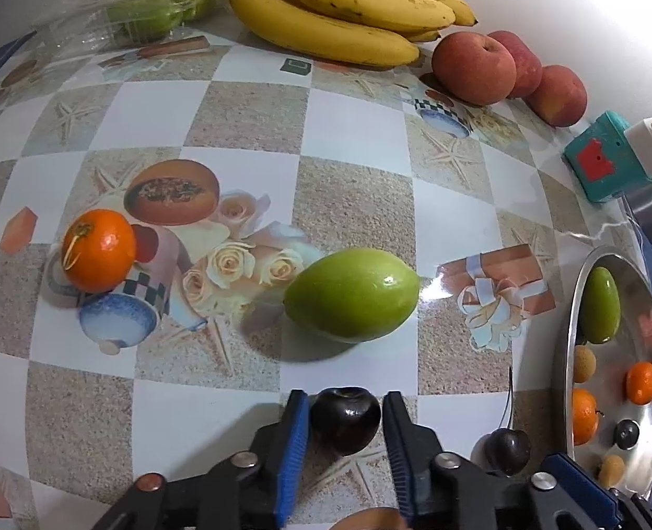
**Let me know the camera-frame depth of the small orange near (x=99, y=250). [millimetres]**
106 millimetres.

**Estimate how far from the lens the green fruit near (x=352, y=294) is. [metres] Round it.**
0.12 metres.

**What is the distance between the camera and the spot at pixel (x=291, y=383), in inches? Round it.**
5 inches.

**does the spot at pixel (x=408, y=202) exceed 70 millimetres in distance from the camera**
Yes.

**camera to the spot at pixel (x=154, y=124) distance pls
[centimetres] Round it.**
16 centimetres.

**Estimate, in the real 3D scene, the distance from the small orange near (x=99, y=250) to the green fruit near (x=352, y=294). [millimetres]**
103 millimetres.

